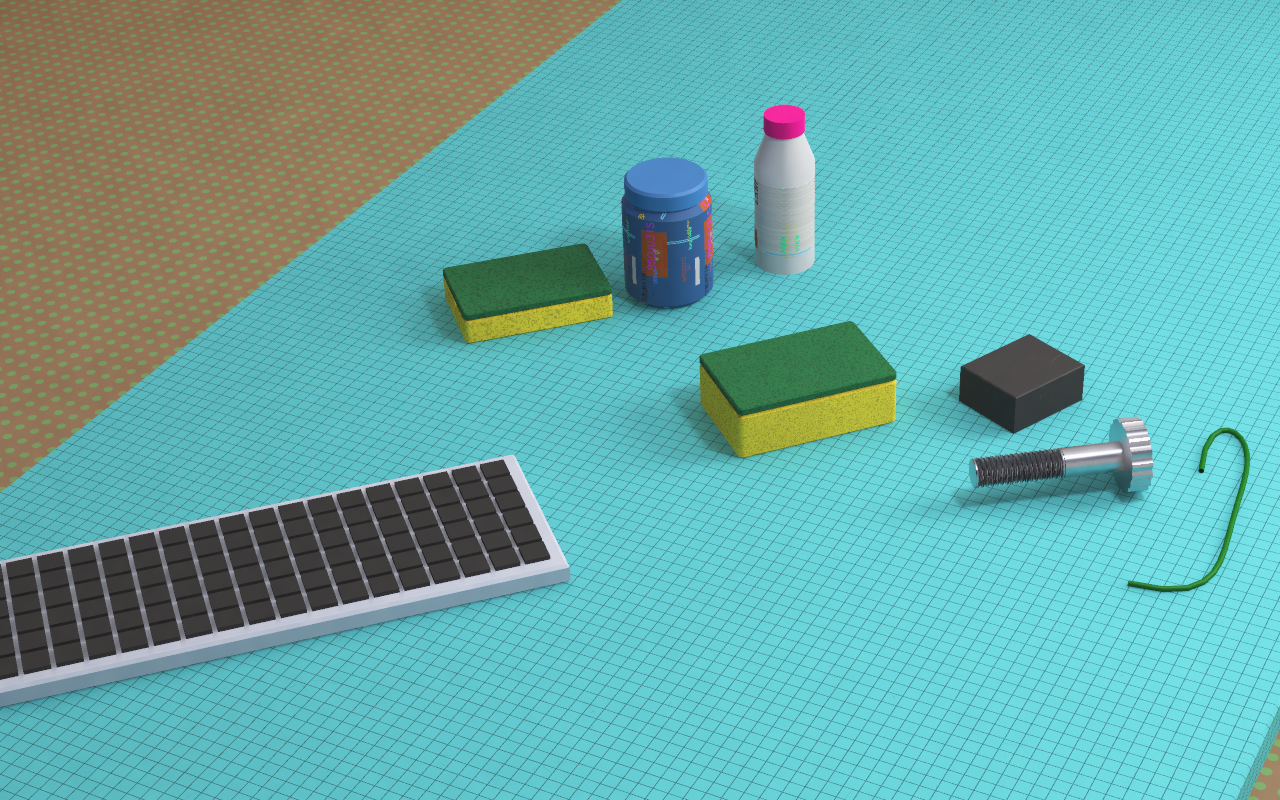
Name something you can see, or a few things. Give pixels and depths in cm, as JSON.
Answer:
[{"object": "jar", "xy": [667, 233], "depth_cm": 170.2}, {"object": "box", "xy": [1021, 383], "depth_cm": 159.0}]

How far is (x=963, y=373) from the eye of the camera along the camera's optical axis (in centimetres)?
161.2

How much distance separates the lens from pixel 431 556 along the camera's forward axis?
1473 mm

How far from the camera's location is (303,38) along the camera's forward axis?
4.150m

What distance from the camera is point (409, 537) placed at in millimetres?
1491

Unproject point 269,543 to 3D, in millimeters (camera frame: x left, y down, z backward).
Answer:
(232, 90, -1494)

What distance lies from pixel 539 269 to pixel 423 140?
210.3 centimetres

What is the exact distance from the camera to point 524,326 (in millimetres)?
1716

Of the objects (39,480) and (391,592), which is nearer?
(391,592)

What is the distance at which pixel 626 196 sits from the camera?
1712mm

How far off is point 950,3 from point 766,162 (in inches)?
20.32

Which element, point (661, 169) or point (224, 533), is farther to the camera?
point (661, 169)

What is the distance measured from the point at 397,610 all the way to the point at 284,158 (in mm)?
2419

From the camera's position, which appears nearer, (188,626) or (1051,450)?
(188,626)

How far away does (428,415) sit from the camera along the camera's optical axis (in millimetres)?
1637

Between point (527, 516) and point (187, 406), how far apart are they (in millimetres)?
295

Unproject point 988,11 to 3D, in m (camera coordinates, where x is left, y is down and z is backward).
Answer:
(-0.315, -0.351, -2.159)

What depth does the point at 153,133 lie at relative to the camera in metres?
3.862
